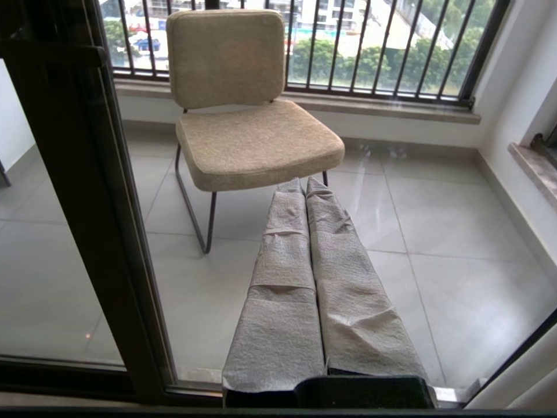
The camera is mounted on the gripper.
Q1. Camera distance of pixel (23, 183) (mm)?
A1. 1814 millimetres

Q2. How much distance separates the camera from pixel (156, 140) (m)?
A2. 2.174 metres

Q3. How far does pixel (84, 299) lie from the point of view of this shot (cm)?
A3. 136.4 centimetres

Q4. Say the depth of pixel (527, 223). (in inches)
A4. 68.4 inches

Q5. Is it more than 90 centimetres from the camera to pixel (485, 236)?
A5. Yes

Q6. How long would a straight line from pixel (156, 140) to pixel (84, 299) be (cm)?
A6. 108.7 centimetres

